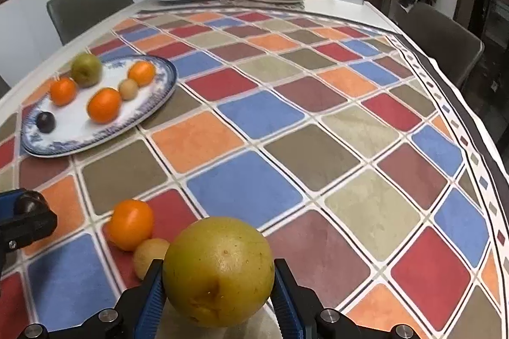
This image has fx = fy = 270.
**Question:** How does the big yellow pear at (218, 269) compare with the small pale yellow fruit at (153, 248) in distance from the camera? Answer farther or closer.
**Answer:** Closer

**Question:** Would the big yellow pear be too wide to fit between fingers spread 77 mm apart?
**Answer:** No

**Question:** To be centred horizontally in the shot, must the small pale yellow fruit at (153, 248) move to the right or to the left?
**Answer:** Right

